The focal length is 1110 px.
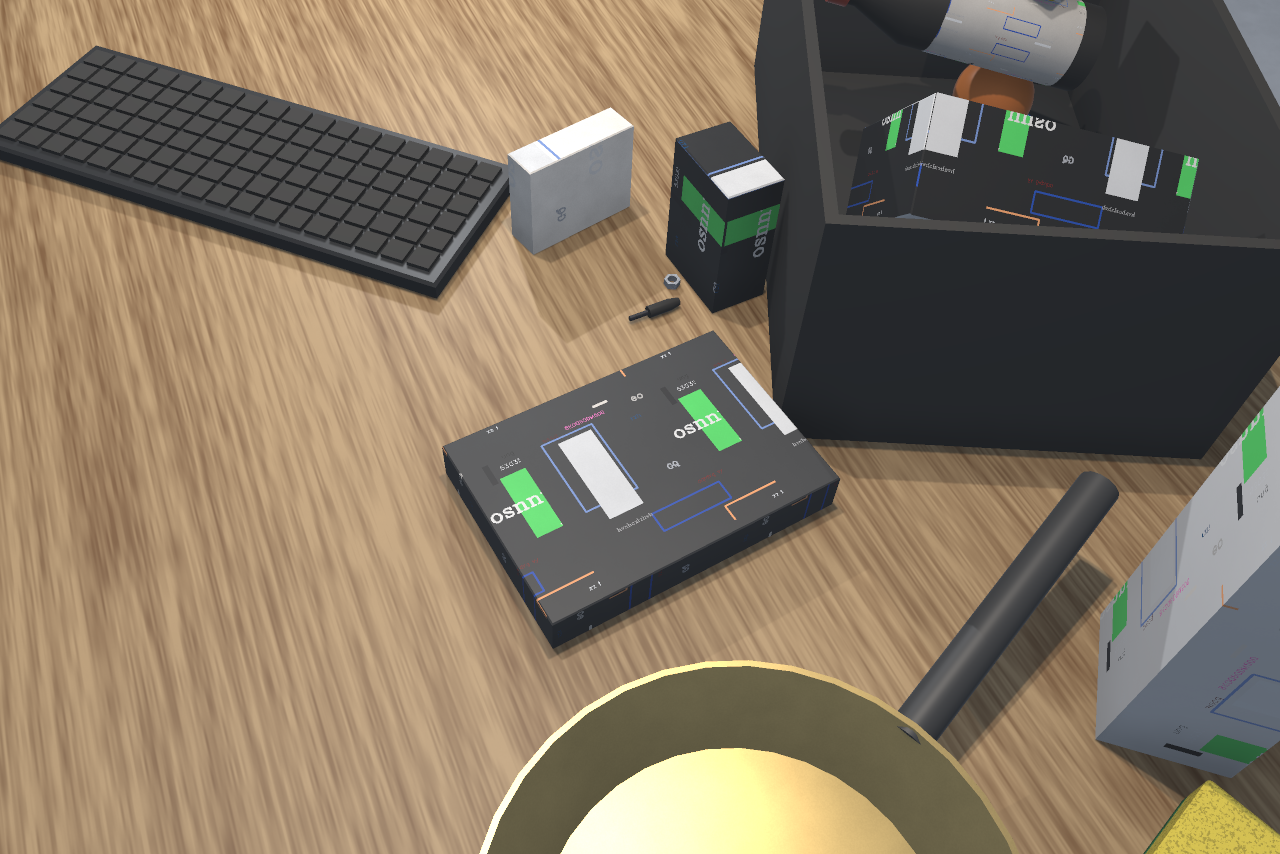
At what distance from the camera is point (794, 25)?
0.68 m

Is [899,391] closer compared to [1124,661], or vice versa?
[1124,661]

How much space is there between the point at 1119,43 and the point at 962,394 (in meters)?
0.35

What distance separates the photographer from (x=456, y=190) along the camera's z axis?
769mm

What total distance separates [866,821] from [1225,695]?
0.561 ft

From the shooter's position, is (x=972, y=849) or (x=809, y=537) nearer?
(x=972, y=849)

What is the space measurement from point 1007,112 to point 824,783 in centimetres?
35.9

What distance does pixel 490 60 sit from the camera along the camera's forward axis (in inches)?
35.00

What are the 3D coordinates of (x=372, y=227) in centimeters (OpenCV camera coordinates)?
(-17.8, -13.3, 73.9)

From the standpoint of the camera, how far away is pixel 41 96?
0.81 metres

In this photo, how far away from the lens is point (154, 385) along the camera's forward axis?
0.67 metres

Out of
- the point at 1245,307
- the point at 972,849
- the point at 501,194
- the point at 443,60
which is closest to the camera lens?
the point at 972,849

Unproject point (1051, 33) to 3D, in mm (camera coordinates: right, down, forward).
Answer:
(272, -260, 732)

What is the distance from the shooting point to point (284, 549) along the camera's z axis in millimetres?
605

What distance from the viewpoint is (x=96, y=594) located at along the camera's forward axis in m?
0.58

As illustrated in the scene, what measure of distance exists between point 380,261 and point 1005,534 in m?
0.42

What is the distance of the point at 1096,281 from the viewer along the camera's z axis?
55.9 centimetres
